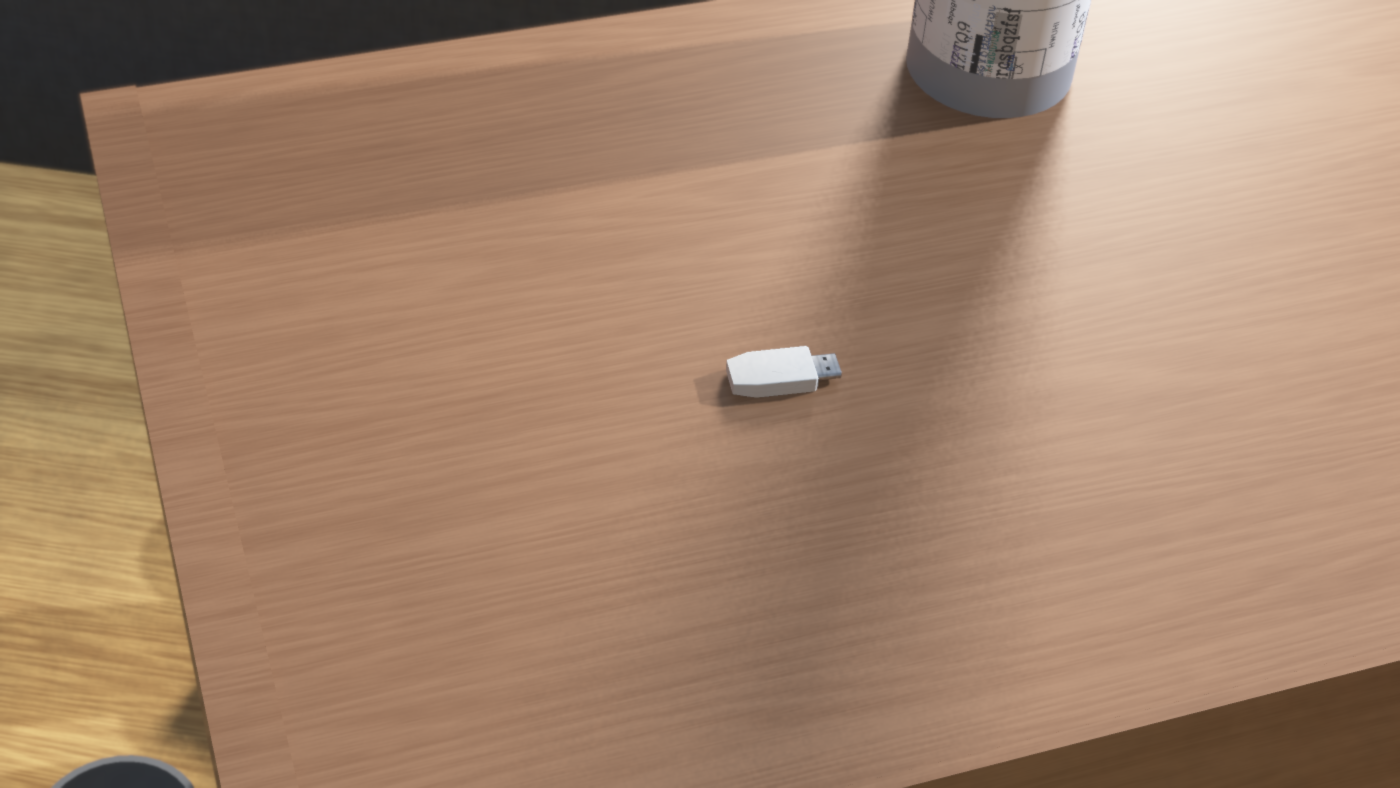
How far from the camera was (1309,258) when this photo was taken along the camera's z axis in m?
0.604

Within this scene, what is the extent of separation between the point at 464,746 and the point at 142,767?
1.441ft

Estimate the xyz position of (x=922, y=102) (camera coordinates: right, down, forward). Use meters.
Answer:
(0.068, -0.088, 0.644)

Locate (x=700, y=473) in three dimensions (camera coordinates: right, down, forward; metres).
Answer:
(0.000, 0.020, 0.535)

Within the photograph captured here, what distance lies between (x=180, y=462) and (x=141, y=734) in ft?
1.695

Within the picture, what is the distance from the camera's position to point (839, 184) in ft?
2.018

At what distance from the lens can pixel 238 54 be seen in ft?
4.416

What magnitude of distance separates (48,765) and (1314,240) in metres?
0.650

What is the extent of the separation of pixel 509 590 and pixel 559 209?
13.7cm

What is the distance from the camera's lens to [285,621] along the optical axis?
19.53 inches

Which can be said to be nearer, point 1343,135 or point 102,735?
point 1343,135

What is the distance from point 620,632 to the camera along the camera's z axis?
499mm

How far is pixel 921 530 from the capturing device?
0.526 m

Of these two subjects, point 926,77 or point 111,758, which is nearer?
point 926,77

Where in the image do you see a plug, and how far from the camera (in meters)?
[780, 371], 0.554 meters

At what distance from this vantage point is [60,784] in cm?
85.9

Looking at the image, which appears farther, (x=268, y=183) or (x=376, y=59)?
(x=376, y=59)

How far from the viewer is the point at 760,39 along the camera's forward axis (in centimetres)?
66.1
